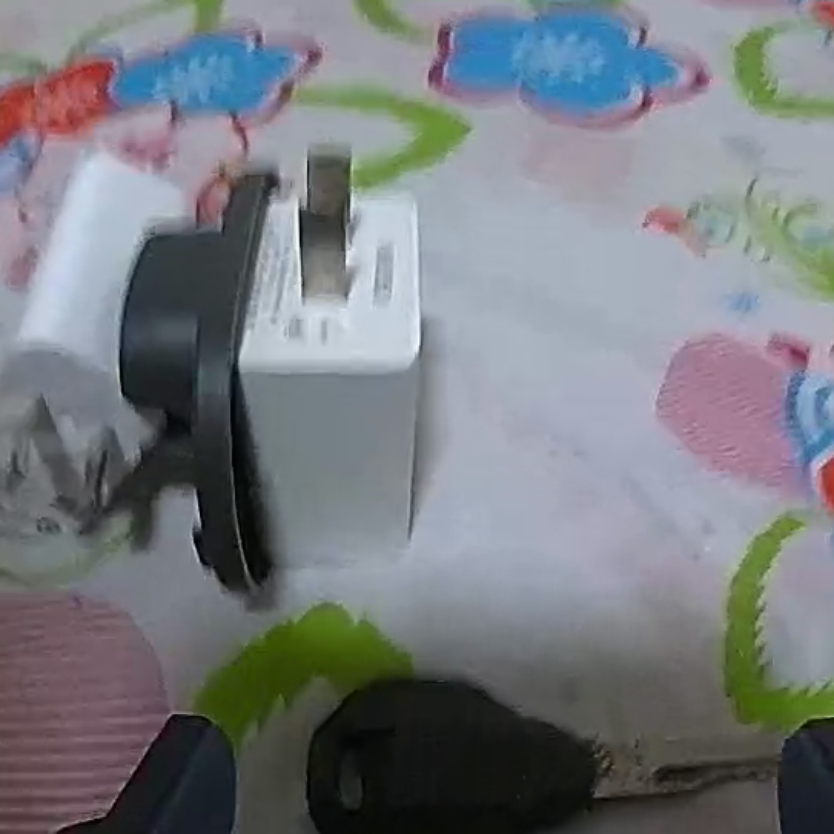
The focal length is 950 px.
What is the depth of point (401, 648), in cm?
14.2
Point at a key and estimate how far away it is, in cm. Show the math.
Position in the image: (430, 777)
Opposite edges: (307, 782), (721, 782)
Size in the image = 721 - 307 = 414 px
Real size ~ 5.7 cm
Depth = focal length * real size / size in the image = 950 * 5.7 / 414 = 13.1 cm
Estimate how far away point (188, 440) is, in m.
0.139
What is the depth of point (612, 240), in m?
0.203
